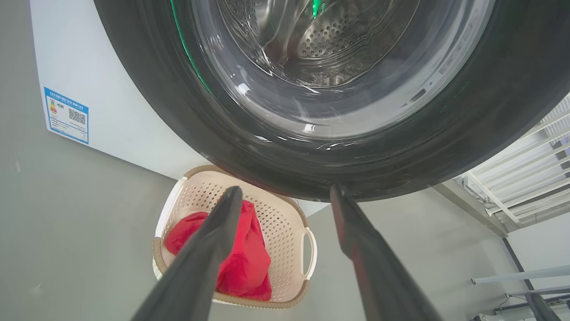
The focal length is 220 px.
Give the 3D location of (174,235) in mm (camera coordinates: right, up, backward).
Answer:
(-210, -143, -412)

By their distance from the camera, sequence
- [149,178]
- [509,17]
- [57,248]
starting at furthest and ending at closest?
[149,178] > [57,248] > [509,17]

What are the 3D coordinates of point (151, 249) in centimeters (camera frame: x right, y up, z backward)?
(-25.4, -16.9, -40.7)

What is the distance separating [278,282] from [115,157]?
0.449 metres

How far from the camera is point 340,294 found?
26.53 inches

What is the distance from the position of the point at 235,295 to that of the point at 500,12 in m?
0.546

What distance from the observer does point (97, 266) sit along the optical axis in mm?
345

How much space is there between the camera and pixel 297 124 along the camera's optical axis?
388mm

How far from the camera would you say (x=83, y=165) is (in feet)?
1.339

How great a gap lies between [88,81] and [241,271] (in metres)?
0.395

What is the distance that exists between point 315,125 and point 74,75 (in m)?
0.379

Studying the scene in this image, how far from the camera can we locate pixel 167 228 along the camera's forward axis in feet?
1.294

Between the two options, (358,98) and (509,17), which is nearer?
(509,17)

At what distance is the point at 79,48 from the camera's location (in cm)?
29.3

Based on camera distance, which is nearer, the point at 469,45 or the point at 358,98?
the point at 469,45

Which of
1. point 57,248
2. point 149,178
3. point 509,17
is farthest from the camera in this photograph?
point 149,178

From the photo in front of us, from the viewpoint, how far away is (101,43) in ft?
0.948

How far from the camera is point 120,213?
40.8 centimetres

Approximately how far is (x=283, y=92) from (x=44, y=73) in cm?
36.7

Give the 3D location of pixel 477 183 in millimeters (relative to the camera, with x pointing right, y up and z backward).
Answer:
(1493, -173, -1642)

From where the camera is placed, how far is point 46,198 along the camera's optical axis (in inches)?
13.60

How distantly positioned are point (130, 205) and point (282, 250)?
0.348 meters
